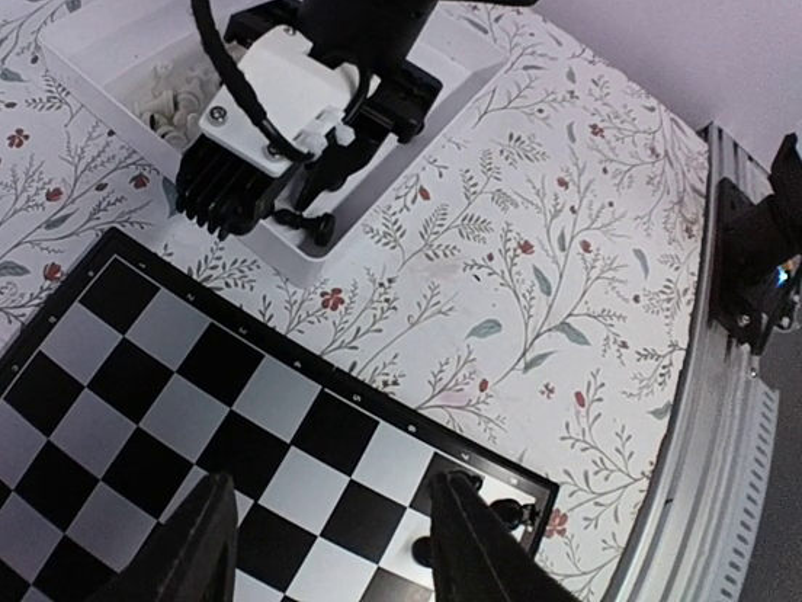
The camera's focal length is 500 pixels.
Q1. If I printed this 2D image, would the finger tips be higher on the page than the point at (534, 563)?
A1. Yes.

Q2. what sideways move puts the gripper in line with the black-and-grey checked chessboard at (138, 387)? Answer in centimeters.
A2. Probably 9.1 cm left.

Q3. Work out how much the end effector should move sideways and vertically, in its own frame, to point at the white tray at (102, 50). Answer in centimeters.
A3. It's 17.9 cm left and 8.0 cm up.

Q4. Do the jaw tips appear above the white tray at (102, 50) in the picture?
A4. No.

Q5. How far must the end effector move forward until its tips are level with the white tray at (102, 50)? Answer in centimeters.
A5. 30.2 cm in the pointing direction.

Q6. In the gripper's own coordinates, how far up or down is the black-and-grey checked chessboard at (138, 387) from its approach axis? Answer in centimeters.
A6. Go 6.4 cm down.

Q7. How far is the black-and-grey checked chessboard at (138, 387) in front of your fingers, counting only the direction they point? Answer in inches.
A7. Around 4.0 in forward.

